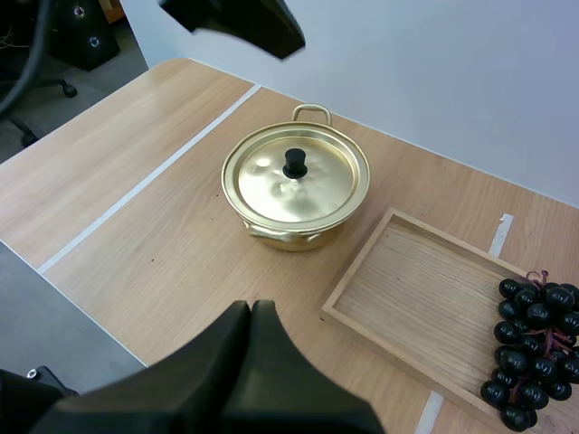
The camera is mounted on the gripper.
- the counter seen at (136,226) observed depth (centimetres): 45.6
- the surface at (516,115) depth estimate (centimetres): 41.1
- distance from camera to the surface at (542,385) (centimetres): 29.3
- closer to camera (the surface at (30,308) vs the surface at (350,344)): surface at (350,344)
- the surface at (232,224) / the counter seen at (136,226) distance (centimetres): 12.8
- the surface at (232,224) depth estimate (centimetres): 45.2
